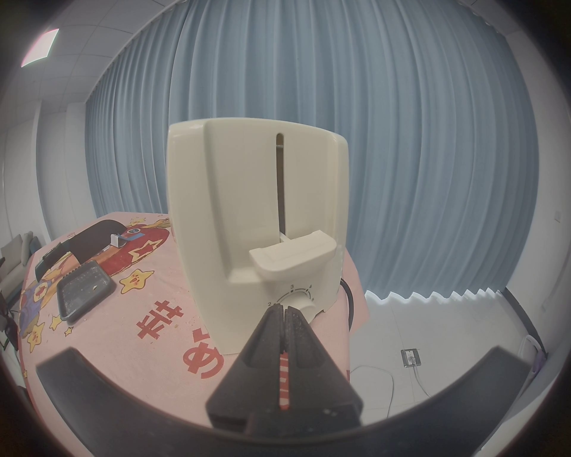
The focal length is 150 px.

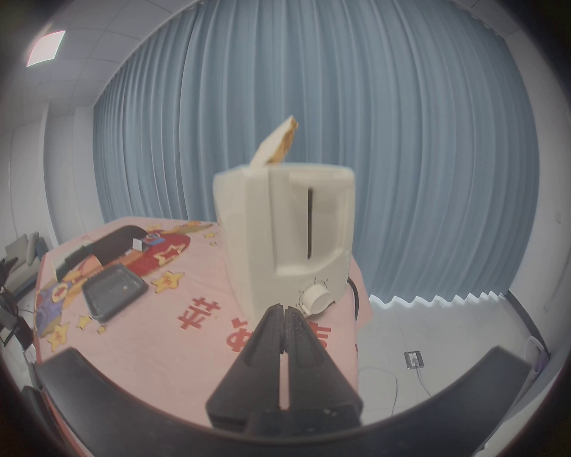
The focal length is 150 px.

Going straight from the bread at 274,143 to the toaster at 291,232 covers 11.1 cm.
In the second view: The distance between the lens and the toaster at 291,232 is 11.6 cm.
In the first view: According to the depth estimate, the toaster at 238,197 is 6.8 cm from the camera.
